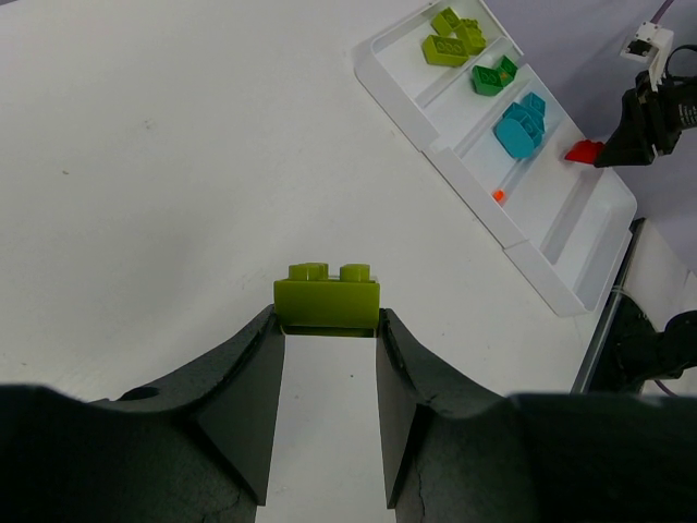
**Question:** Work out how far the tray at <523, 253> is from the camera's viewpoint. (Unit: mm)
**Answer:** 544

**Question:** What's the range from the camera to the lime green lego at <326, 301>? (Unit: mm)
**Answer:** 127

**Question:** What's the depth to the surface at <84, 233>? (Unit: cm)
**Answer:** 33.8

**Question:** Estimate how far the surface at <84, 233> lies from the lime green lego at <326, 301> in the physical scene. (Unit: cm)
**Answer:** 29.6

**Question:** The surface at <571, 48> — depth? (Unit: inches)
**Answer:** 25.3

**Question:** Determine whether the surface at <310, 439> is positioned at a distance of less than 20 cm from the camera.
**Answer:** No.

